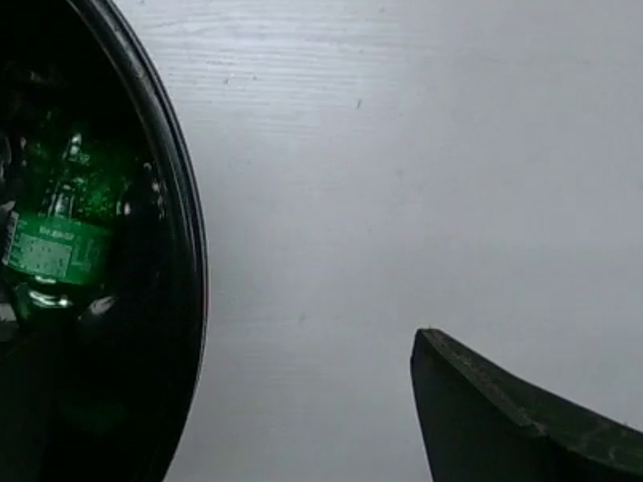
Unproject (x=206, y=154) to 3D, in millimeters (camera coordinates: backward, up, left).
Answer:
(-414, 58, 77)

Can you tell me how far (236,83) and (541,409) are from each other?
1.163 ft

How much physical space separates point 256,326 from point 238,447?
8.9 cm

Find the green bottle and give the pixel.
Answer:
(59, 225)

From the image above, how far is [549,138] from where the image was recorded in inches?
17.97

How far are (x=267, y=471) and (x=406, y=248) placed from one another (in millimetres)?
188

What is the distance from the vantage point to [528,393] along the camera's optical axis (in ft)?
0.335

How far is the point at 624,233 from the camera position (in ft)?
1.554

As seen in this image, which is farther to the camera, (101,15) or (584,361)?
(584,361)

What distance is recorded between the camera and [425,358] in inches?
5.60

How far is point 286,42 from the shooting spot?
0.417 m

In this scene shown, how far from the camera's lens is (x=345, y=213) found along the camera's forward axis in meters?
0.435

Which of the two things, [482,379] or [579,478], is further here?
[482,379]

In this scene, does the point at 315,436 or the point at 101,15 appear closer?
the point at 101,15

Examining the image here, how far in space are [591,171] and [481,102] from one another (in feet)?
0.312

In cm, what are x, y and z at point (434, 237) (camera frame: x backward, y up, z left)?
(-44.8, 0.2, -7.8)

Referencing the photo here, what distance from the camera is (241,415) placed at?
17.14 inches

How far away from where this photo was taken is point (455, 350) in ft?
0.413
